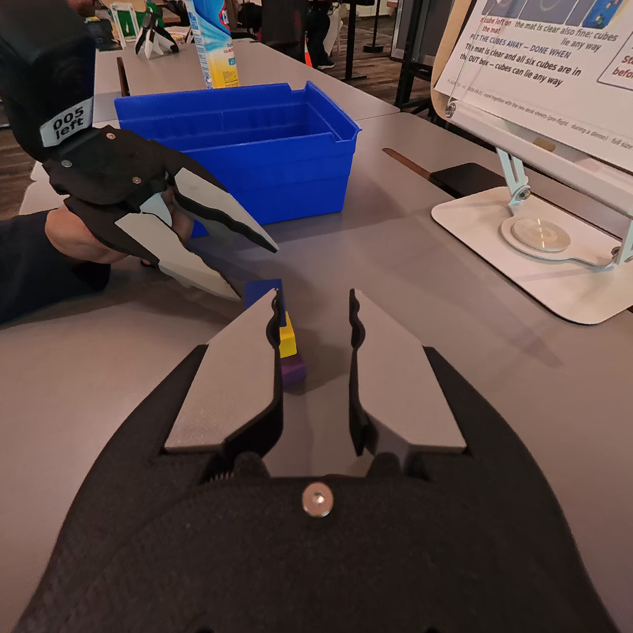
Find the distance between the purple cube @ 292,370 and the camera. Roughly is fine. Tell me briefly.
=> From the viewpoint of this photo, the purple cube @ 292,370 is 201 millimetres away.
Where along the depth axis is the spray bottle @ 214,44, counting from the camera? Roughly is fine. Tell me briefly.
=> The distance between the lens and the spray bottle @ 214,44 is 605 millimetres.
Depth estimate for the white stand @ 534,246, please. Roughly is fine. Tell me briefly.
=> Relative to the camera, the white stand @ 534,246 sits at a depth of 309 millimetres.
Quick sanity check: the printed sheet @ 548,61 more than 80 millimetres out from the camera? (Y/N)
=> Y
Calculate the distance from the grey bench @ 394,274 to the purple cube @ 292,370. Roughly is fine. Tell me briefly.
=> distance from the grey bench @ 394,274 to the purple cube @ 292,370 is roughly 168 millimetres
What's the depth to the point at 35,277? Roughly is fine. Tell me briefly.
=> Seen from the camera, the point at 35,277 lies at a depth of 252 millimetres.
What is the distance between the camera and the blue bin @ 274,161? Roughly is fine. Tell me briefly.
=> In this image, the depth of the blue bin @ 274,161 is roughly 287 millimetres.
